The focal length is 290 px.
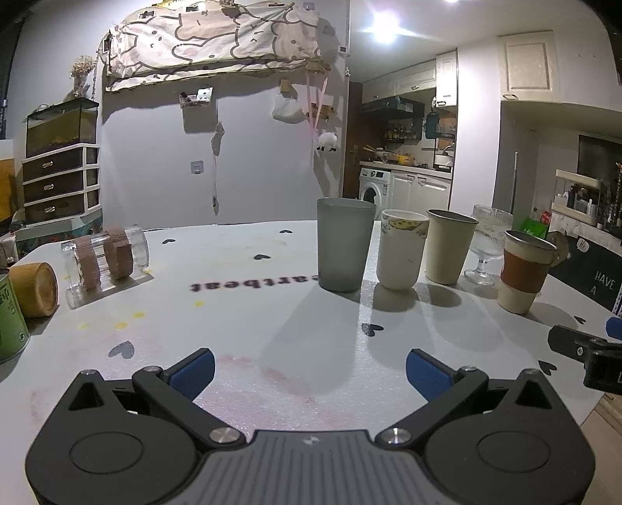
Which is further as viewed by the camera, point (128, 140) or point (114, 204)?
point (114, 204)

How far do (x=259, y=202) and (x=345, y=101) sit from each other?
63.3cm

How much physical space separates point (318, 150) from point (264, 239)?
836 millimetres

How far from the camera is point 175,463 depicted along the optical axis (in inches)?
1.85

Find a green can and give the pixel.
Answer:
(9, 317)

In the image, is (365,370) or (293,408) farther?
(365,370)

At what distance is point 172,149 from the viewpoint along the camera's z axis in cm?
104.5

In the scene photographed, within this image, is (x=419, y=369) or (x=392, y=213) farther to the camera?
(x=392, y=213)

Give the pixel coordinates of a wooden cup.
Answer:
[35, 289]

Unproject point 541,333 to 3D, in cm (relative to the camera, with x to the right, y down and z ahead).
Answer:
(30.1, 6.5, 28.5)

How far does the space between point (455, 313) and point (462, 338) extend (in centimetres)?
5.7

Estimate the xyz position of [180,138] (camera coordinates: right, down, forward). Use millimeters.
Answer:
(-551, -619, 1035)

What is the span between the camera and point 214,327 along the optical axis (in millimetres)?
285

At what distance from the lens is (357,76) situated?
2684 millimetres

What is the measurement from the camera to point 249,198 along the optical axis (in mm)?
1236

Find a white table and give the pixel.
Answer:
(273, 330)

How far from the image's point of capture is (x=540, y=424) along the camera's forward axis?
5.0 cm

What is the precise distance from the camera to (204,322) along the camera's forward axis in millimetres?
291

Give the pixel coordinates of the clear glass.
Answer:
(102, 262)

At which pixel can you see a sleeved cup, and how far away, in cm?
[524,272], 30.3 cm

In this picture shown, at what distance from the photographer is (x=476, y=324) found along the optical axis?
0.309 meters

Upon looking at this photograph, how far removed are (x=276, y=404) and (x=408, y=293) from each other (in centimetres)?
25.4
